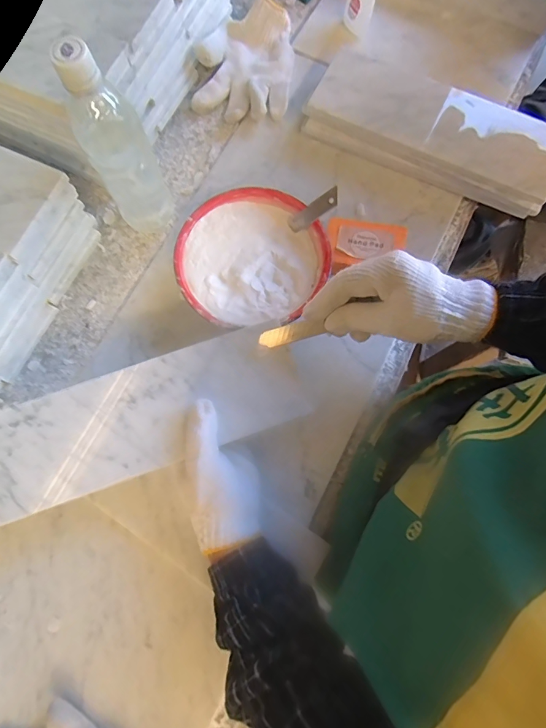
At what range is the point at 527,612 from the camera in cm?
15.0

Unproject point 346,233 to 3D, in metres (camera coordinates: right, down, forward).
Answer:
(0.085, -0.150, 0.440)

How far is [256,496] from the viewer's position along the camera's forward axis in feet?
1.227

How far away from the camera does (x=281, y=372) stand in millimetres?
379

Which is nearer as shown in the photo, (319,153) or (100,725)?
(100,725)

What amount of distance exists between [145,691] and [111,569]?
0.386 ft

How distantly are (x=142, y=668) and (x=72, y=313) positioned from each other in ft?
1.270

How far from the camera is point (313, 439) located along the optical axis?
16.34 inches

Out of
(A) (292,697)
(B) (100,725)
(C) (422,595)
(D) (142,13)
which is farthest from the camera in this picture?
(D) (142,13)

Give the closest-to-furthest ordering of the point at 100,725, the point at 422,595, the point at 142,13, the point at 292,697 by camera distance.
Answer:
the point at 422,595, the point at 292,697, the point at 100,725, the point at 142,13

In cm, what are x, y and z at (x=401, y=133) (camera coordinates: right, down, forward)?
(15.3, -27.5, 45.7)

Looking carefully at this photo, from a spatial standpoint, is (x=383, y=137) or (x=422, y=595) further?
(x=383, y=137)

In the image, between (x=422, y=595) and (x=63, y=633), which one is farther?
(x=63, y=633)

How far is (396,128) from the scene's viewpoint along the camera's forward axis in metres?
0.459

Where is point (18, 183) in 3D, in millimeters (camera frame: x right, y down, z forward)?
(-257, -181, 386)

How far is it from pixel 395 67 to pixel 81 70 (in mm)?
373

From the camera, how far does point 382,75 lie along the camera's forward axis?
18.57 inches

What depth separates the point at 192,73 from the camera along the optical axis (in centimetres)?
51.0

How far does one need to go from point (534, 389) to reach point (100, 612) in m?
0.443

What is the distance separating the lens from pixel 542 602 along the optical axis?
15.0 centimetres

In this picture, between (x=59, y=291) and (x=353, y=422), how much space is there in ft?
1.228

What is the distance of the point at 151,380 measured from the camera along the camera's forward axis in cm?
37.2

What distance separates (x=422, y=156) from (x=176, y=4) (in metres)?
0.345
